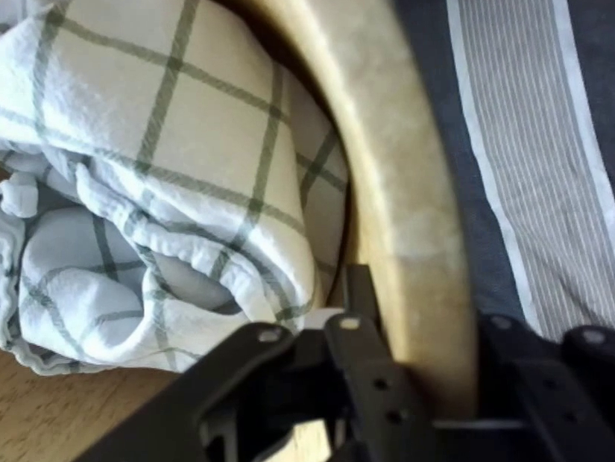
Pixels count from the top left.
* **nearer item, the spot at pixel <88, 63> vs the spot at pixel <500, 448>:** the spot at pixel <500, 448>
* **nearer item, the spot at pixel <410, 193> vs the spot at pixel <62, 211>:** the spot at pixel <410, 193>
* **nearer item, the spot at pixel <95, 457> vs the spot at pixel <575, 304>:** the spot at pixel <95, 457>
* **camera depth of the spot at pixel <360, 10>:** 4.6 inches
